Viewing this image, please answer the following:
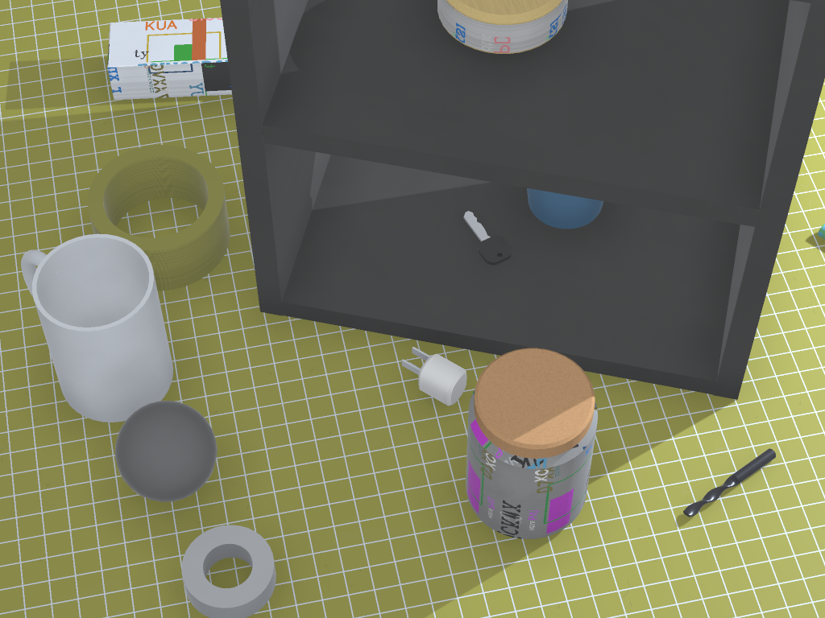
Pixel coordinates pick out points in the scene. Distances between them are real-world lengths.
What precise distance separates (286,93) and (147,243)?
0.191 m

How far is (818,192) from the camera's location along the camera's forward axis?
4.355ft

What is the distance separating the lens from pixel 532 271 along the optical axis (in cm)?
126.4

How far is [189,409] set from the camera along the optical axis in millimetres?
1151

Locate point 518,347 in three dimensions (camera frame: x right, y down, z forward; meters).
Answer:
(0.074, 0.027, 1.228)

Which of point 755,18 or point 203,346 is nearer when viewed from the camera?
point 755,18

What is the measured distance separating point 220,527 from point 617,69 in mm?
392

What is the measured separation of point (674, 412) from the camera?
121.3cm

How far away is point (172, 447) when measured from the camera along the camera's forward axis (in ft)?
3.694

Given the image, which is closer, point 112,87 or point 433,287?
point 433,287

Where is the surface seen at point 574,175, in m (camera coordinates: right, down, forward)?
(0.099, -0.081, 1.071)

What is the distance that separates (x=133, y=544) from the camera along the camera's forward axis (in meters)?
1.155

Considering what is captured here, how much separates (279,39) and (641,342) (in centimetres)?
33.7

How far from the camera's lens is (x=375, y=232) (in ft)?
4.217

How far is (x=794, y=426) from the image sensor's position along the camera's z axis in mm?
1207

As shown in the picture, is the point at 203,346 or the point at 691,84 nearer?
the point at 691,84

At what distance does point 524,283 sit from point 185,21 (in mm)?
355
